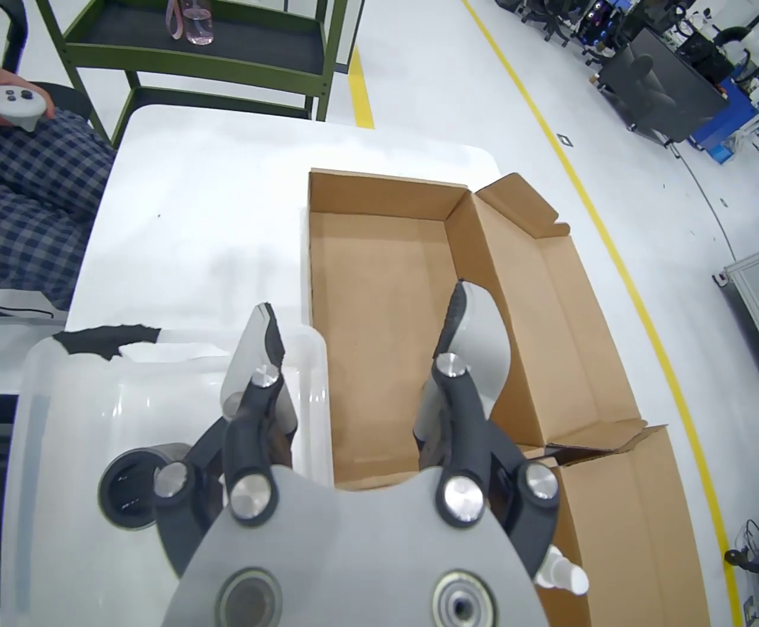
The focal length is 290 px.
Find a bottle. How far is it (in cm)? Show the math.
Pixel: (196, 13)
Edges: (183, 23), (212, 21)
Size in pixels = sqrt((212 - 183)**2 + (23 - 21)**2) = 29 px
Real size ~ 7.6 cm
Distance from the camera = focal length * real size / size in pixels = 290 * 7.6 / 29 = 76.0 cm
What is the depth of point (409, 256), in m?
0.388
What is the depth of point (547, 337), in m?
0.352
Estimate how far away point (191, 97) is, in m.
1.006
